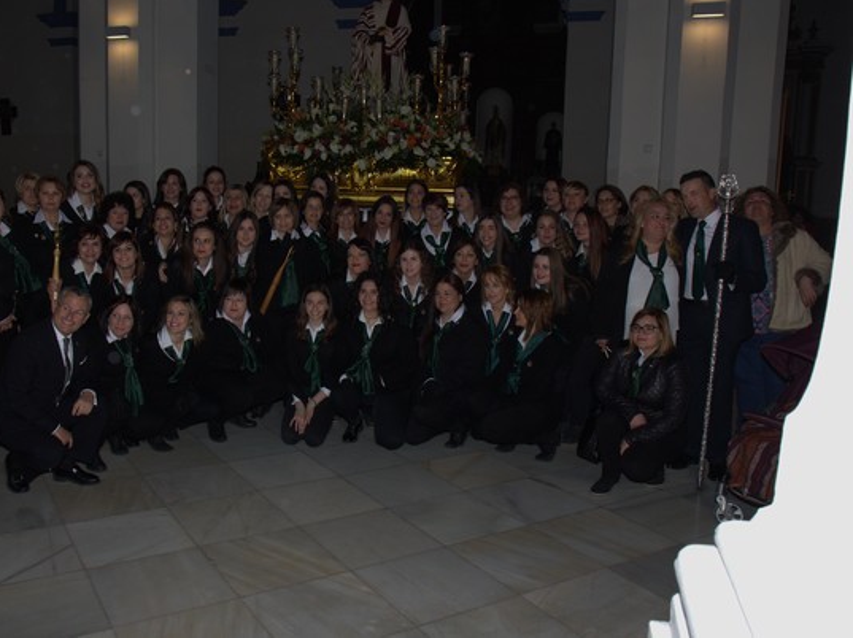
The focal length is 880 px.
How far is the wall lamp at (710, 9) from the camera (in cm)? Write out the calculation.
Opposite edges: (690, 10), (727, 9)
True size ≈ 34.3 cm
Size in pixels = √((727 − 690)² + (10 − 9)²) = 37 px
Distance from the camera = focal length × true size / size in pixels = 880 × 34.3 / 37 = 815.8 cm
